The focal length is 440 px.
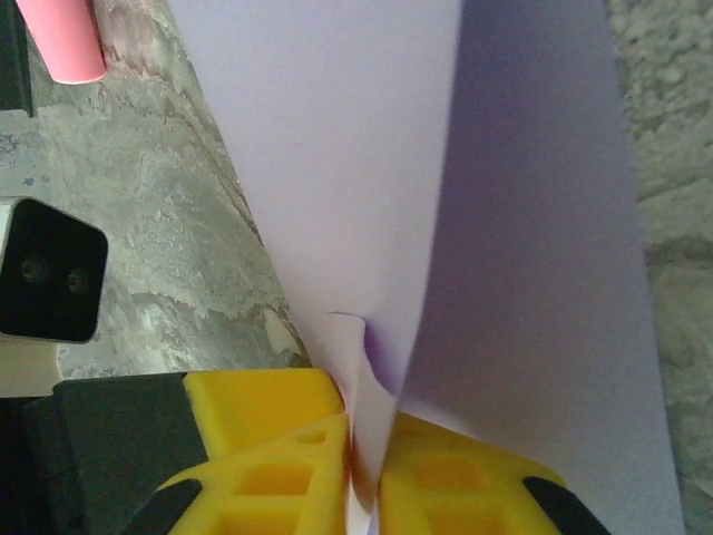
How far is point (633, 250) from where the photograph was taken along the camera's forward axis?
0.056 metres

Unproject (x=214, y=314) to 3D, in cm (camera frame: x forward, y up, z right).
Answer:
(20.0, -2.1, -6.6)

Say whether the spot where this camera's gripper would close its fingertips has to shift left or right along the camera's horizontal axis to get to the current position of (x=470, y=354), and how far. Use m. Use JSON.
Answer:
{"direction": "right", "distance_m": 0.021}

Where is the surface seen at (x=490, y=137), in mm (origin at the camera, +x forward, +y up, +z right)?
(65, 20, 20)

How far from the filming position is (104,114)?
8.85 inches

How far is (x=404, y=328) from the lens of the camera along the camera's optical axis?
9.6 cm

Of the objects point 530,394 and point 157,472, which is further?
point 157,472

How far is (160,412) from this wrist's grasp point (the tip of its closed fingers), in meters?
0.048

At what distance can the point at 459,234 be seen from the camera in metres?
0.076

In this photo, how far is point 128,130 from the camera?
0.666ft

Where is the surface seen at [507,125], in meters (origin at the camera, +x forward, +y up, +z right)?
(0.062, 0.021, 0.021)

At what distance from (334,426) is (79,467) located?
64 millimetres

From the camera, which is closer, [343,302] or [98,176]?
[343,302]

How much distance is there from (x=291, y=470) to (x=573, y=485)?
4.9cm

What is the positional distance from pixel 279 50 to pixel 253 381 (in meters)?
0.078

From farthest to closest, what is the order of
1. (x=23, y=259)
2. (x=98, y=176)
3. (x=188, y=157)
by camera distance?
(x=98, y=176), (x=188, y=157), (x=23, y=259)

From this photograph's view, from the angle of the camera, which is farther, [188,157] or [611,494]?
[188,157]

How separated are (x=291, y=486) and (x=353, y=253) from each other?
0.051 metres

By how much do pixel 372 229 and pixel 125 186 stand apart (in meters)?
0.204

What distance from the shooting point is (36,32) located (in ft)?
0.566

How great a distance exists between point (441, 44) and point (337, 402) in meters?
0.089

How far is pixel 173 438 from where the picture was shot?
3.89 inches

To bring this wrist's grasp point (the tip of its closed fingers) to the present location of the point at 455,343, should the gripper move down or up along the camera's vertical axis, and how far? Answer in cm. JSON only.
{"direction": "up", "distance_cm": 2.0}

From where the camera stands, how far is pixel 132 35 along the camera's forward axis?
0.522 feet

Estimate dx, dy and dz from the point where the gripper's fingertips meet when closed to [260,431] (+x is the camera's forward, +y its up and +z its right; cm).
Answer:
(0.8, -0.3, -2.4)

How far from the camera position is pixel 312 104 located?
9.4cm

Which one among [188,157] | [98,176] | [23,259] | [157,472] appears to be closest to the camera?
[157,472]
